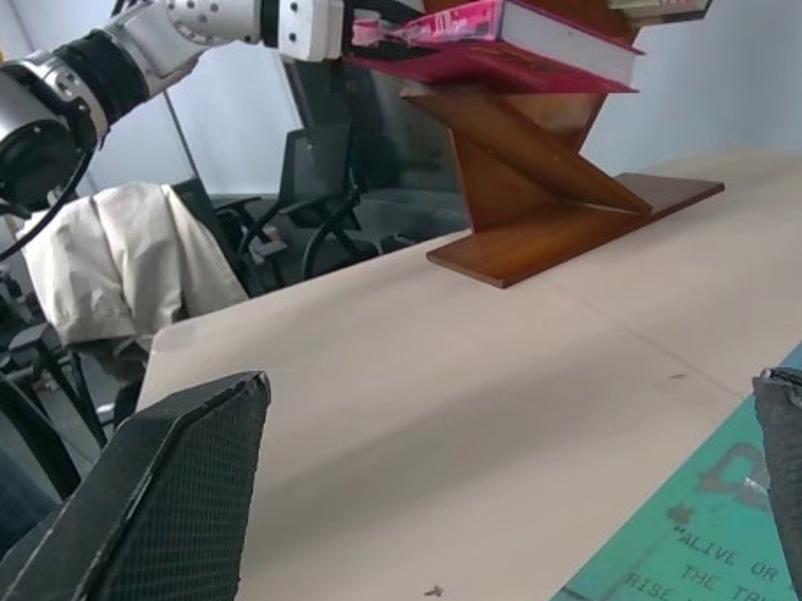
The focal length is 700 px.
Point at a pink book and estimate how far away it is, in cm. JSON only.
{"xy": [496, 44], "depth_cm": 49.4}
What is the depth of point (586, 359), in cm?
47.1
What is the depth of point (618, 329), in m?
0.497
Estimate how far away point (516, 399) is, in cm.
44.4
